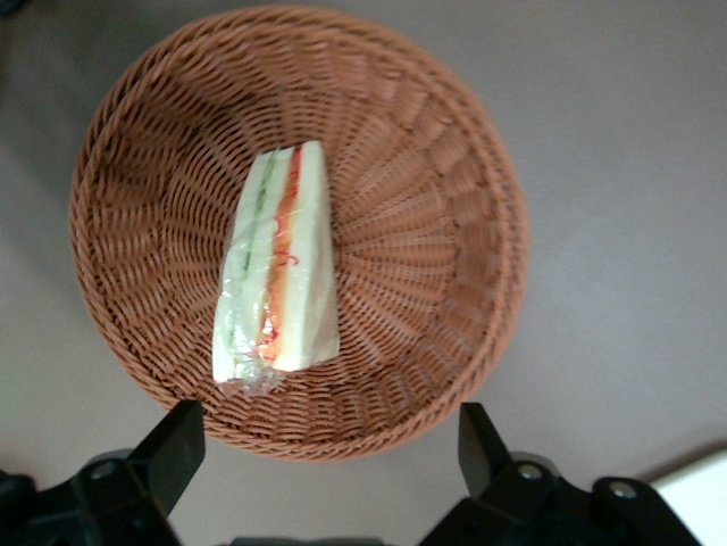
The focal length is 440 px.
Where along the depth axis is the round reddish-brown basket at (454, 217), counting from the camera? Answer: 30.0 centimetres
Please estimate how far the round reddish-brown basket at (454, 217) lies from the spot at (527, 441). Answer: 19.8 centimetres
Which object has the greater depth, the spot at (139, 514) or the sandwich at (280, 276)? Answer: the sandwich at (280, 276)
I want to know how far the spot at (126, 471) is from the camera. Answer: 10.7 centimetres
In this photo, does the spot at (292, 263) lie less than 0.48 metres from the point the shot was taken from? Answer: yes
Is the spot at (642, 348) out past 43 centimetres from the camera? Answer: no
